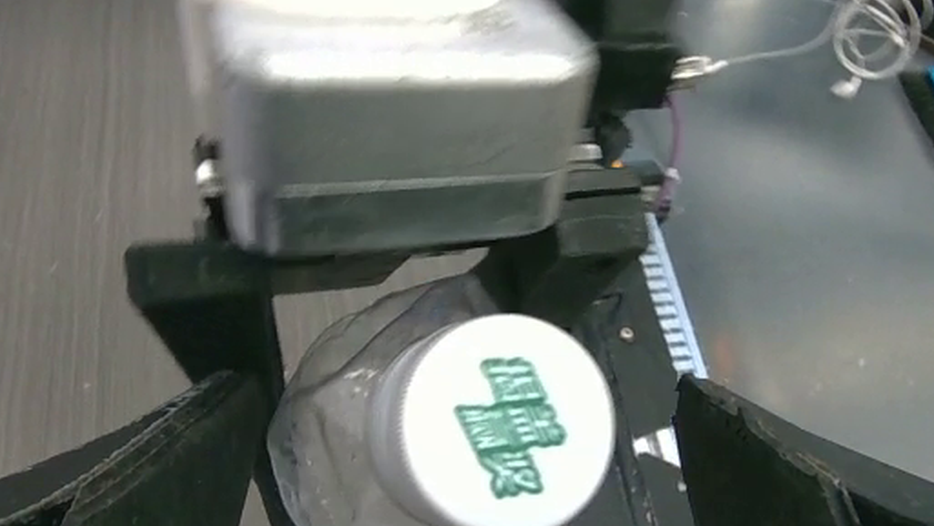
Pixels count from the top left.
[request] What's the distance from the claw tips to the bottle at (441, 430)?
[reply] Estimated at 5.9 centimeters.
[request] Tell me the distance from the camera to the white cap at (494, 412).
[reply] Depth: 9.2 centimeters.
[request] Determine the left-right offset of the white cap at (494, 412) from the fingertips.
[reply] About 0.5 centimeters right, I think.
